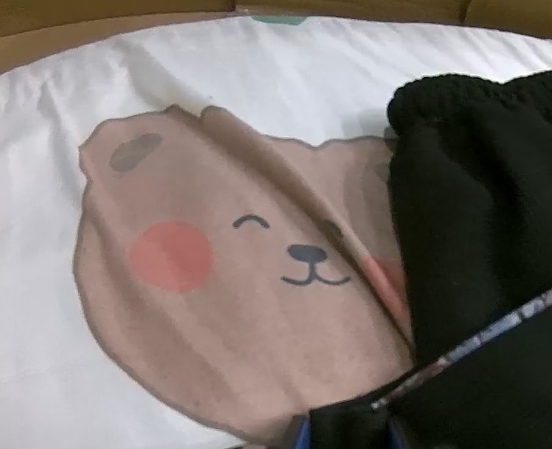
- Of the point at (422,56) and the point at (411,116), which is a longer way from the camera?
- the point at (422,56)
- How far away from the viewer does the point at (69,198) sit, in inches? Round it.
- approximately 8 in
- how far away is the point at (262,58) from the camera in this shot
In inches, please. Round it.
- approximately 10 in
- If I'm looking through this camera, how far away is the point at (351,387), in inches? Round it.
- approximately 6 in
